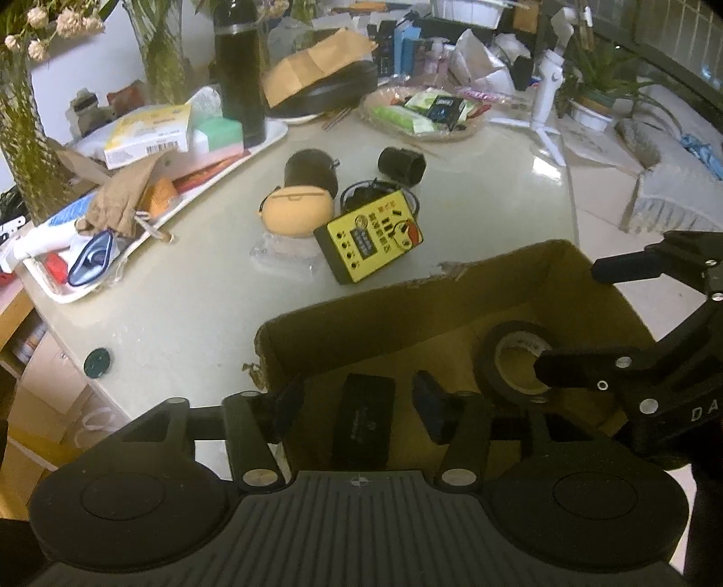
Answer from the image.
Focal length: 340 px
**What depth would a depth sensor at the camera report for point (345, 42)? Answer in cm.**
46.0

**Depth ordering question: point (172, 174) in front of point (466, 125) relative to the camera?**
Yes

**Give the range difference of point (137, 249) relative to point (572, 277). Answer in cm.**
9.5

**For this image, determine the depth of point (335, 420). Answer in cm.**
20.7

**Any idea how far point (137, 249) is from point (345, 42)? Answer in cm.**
47.7

